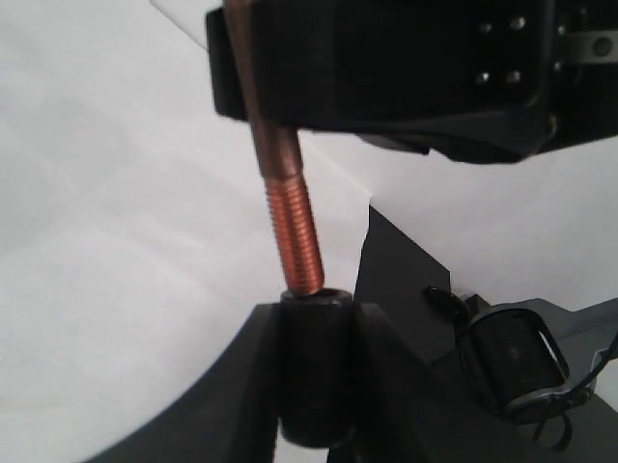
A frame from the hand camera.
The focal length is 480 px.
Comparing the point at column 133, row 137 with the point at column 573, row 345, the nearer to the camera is the point at column 573, row 345.
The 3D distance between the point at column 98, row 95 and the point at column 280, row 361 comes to forty-six centimetres.
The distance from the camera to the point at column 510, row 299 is seventy-four centimetres.
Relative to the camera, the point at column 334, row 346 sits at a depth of eleven centimetres.
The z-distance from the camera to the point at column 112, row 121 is forty-eight centimetres.
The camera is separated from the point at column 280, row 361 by eleven centimetres.
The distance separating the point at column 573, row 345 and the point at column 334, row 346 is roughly thirty-eight centimetres.
